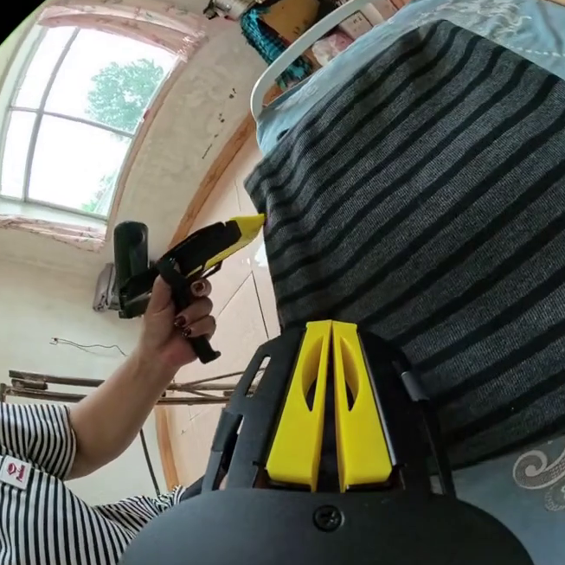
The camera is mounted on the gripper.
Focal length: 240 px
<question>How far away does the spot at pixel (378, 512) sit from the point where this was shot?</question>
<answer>Around 3.3 cm</answer>
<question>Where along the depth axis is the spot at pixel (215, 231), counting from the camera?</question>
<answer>Around 22.6 cm</answer>
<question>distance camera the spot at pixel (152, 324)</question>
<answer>Around 22.9 cm</answer>
